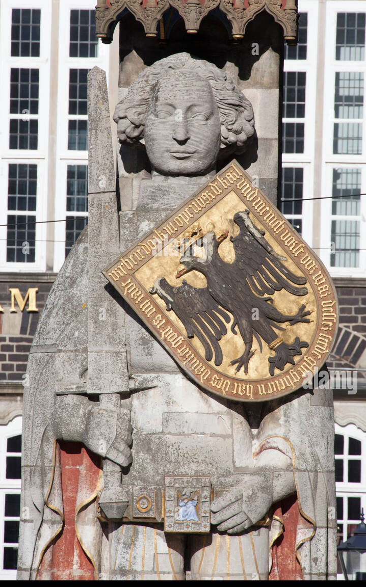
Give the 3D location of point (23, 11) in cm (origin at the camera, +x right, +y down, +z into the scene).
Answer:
(-194, -343, 3347)

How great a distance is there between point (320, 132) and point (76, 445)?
19.5 metres

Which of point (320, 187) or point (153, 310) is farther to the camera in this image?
point (320, 187)

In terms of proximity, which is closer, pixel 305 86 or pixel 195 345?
pixel 195 345

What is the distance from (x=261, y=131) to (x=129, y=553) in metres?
2.65

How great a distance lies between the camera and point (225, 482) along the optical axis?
1382 cm

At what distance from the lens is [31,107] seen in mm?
33606

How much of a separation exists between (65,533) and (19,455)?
60.3 feet

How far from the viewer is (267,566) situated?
13.9 m

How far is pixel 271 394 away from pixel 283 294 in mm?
560

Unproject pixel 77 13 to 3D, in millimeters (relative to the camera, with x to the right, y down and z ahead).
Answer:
(-1271, -3382, 33286)

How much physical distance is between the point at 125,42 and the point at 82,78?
18.0 meters

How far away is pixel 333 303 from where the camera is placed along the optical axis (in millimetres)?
14072

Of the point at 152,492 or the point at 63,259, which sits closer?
the point at 152,492

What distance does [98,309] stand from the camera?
14102 mm

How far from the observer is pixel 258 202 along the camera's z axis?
14294mm

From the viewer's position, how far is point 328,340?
1400cm

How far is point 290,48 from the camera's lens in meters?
33.3

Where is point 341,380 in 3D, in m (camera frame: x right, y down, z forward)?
(1.88, 1.04, 32.86)

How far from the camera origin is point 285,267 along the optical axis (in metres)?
14.1

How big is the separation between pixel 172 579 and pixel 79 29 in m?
20.1
